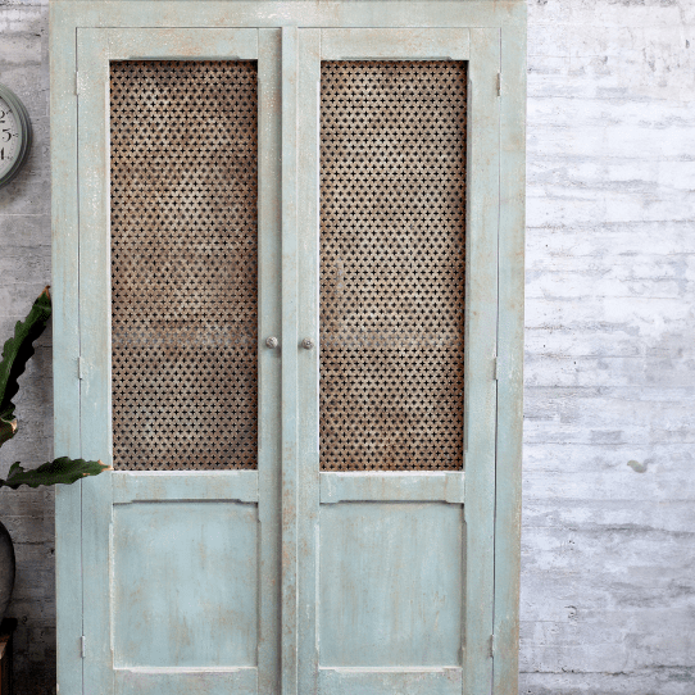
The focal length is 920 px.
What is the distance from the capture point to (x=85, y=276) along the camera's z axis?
8.49 ft

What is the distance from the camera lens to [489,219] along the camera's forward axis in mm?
2621

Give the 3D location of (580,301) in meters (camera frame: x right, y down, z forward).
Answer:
(0.81, -0.16, 3.25)

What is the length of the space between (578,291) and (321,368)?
1.10 meters

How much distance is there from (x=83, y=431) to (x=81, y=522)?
0.88 feet

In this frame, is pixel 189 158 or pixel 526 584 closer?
pixel 189 158

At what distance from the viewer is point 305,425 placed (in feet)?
8.68

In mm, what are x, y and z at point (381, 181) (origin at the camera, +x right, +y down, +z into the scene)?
(97, -474, 2626)

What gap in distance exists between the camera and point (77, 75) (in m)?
2.53

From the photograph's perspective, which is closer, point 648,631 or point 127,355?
point 127,355

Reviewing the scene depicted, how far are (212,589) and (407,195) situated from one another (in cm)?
127

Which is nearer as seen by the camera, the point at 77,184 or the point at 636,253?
the point at 77,184

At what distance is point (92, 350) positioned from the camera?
2.60 meters

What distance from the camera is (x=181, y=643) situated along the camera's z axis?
106 inches

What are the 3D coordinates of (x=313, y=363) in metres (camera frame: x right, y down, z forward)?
(-0.10, 0.05, 2.63)

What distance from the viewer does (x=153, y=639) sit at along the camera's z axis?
268 cm

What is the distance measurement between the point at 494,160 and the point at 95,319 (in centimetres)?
122

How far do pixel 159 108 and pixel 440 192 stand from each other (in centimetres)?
83

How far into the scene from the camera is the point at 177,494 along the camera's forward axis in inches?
104

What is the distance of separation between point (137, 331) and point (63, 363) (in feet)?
0.74

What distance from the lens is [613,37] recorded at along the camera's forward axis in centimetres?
318
